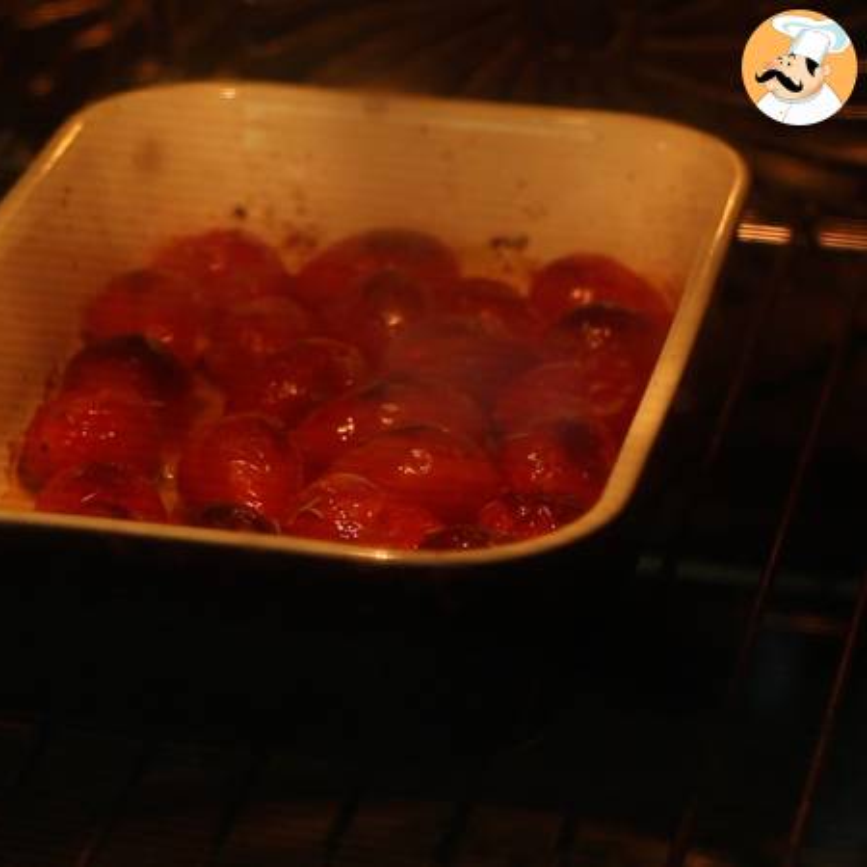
Operator: Is the rectangular baking dish seen at 282,199 nearer the camera than the red tomato seen at 384,417, or is it the reverse?
Robot: The red tomato.
Operator: what length is the red tomato seen at 384,417
Robot: ~4.1 centimeters.
